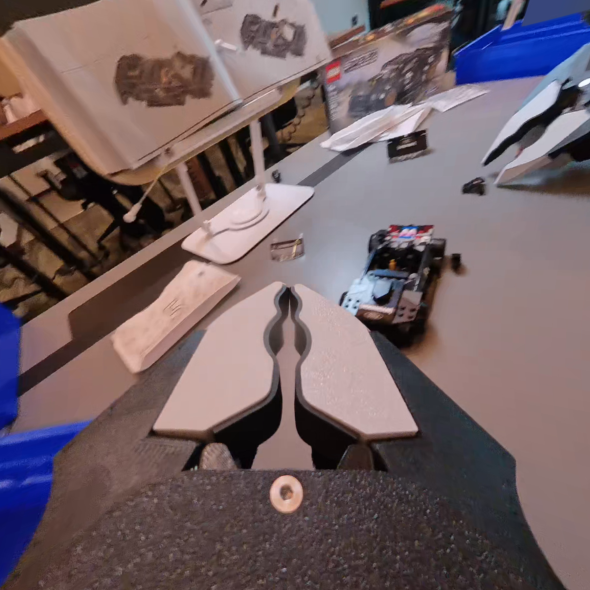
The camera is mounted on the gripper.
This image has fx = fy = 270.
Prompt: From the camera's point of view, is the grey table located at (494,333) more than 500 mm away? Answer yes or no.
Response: No.

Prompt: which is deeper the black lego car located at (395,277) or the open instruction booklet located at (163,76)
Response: The open instruction booklet.

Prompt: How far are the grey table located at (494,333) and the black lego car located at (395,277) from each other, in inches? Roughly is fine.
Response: 4 in.

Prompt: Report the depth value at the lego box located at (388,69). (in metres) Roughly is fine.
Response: 0.60 m.

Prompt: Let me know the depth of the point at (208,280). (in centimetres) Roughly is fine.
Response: 40 cm.

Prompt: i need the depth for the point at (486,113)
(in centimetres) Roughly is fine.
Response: 52 cm.

